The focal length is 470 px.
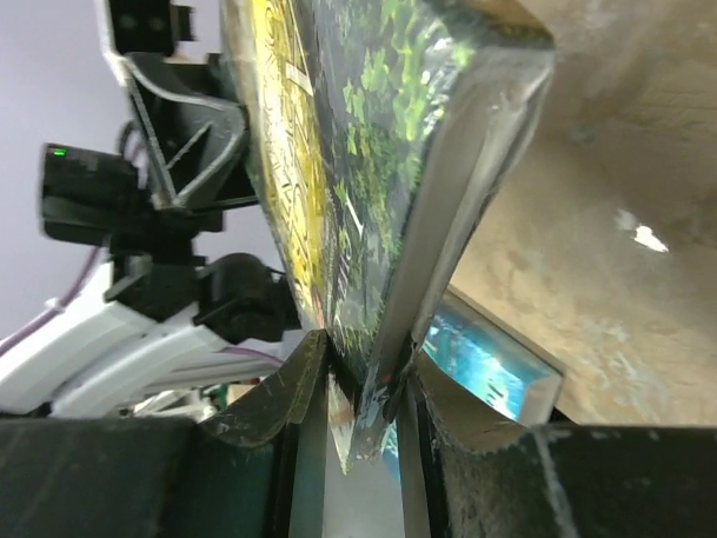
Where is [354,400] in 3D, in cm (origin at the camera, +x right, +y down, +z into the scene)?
(-0.1, 3.4, 11.8)

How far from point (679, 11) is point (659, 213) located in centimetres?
7.7

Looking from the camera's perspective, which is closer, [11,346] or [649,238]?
[649,238]

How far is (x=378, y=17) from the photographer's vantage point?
68mm

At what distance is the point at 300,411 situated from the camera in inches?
3.35

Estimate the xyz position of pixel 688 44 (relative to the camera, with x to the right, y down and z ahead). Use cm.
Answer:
(12.5, -8.6, 17.3)

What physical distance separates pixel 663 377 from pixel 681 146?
0.094 metres

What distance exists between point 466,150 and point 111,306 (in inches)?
16.66

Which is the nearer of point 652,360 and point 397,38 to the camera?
point 397,38

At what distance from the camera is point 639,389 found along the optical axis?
0.653ft

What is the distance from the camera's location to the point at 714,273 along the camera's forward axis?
16.9 centimetres

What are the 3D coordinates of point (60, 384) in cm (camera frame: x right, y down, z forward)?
(-29.4, 11.4, 45.6)

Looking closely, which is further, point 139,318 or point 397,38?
point 139,318

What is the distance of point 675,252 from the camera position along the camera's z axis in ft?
0.595

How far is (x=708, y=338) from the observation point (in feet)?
0.562

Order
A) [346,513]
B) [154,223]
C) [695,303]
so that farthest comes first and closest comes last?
1. [346,513]
2. [154,223]
3. [695,303]

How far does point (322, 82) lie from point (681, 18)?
160mm

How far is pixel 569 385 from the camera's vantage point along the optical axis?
0.237 m

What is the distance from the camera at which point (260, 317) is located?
0.462 meters

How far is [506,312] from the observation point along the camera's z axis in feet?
0.915

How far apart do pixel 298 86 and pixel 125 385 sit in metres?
0.447

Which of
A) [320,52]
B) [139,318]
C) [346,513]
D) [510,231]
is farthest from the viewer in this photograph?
[346,513]

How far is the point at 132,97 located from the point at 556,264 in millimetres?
267
